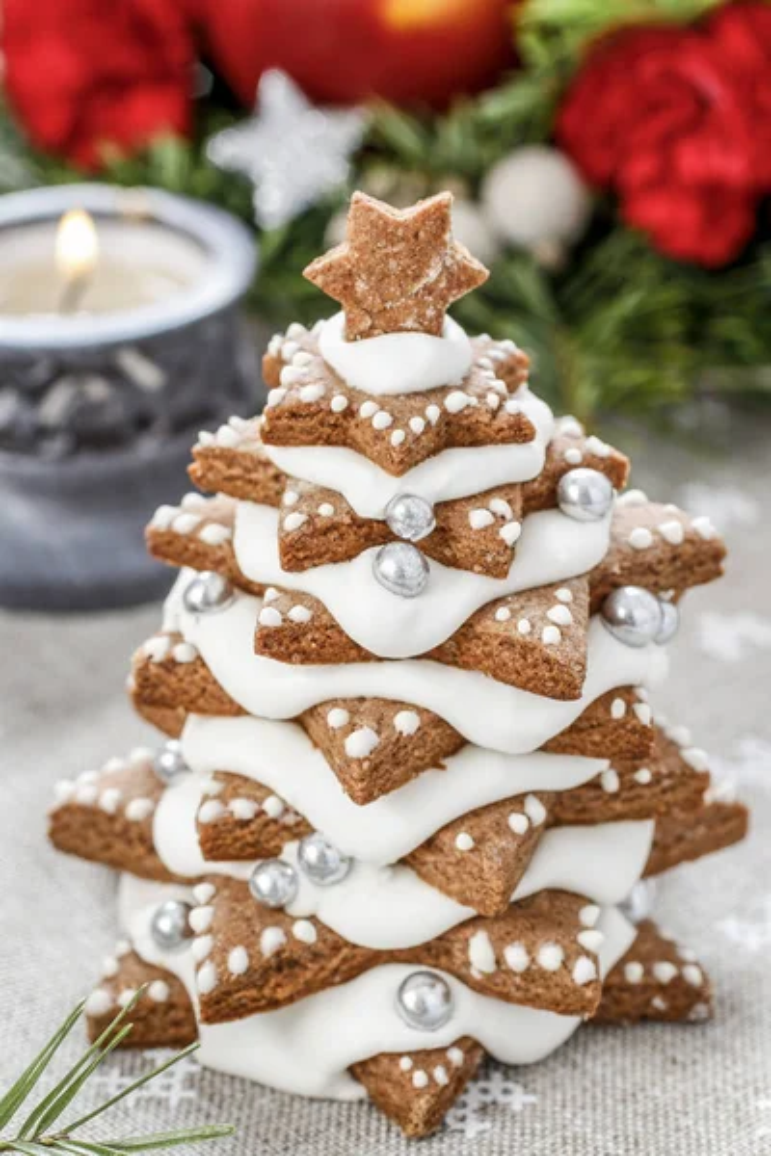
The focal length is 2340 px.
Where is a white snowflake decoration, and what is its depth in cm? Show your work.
Pixel: (288, 149)
Edges: (251, 180), (357, 108)
Size in pixels = sqrt((357 - 251)^2 + (180 - 108)^2) = 128 px
Real size: about 3.7 cm
Depth = focal length * real size / size in pixels = 2340 * 3.7 / 128 = 67.6 cm
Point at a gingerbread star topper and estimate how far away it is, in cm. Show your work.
Pixel: (398, 268)
Edges: (320, 288), (465, 247)
Size in pixels = sqrt((465 - 320)^2 + (288 - 247)^2) = 151 px
Real size: about 2.7 cm
Depth = focal length * real size / size in pixels = 2340 * 2.7 / 151 = 41.8 cm
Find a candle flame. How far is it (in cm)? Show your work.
Pixel: (76, 245)
Edges: (76, 280), (78, 209)
Size in pixels = sqrt((78 - 76)^2 + (280 - 209)^2) = 71 px
Real size: about 1.8 cm
Depth = focal length * real size / size in pixels = 2340 * 1.8 / 71 = 59.3 cm
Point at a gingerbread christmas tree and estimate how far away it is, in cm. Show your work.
Pixel: (405, 719)
Edges: (374, 1097), (444, 195)
Size in pixels = sqrt((444 - 374)^2 + (1097 - 195)^2) = 905 px
Real size: about 17.2 cm
Depth = focal length * real size / size in pixels = 2340 * 17.2 / 905 = 44.5 cm
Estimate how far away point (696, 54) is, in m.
0.635
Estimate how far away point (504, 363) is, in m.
0.445
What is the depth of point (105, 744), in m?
0.556
